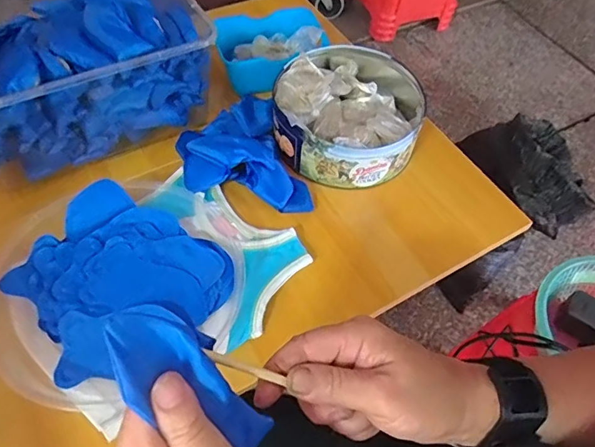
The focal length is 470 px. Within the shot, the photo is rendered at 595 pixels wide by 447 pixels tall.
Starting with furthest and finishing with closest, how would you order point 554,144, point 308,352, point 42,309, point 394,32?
point 394,32, point 554,144, point 42,309, point 308,352

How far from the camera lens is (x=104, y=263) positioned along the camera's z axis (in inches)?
18.80

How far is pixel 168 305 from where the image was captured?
46.6cm

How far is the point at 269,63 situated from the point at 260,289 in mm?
300

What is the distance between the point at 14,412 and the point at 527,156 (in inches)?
35.06

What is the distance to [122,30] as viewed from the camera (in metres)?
0.49

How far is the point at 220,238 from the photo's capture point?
522 mm

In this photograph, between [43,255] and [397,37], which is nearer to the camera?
[43,255]

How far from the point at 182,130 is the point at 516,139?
66.3 cm

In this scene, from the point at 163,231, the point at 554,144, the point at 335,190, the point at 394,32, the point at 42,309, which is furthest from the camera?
the point at 394,32

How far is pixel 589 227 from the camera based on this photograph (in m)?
1.12

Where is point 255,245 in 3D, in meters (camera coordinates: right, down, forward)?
(-0.046, 0.024, 0.512)

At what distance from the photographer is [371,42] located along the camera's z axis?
1.44 meters

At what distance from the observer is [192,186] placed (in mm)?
540

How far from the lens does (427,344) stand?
95.8cm

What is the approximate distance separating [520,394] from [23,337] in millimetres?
431

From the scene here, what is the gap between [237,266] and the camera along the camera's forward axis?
0.50 metres

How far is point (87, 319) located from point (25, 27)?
16.00 inches

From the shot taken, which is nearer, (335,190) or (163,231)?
(163,231)

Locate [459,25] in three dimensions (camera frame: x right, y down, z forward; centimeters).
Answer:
(52.9, -64.7, 150.0)

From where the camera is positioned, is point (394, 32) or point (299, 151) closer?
point (299, 151)

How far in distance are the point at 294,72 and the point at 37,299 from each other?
1.265ft

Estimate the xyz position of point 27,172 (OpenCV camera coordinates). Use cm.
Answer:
(-30.7, -5.8, 53.9)
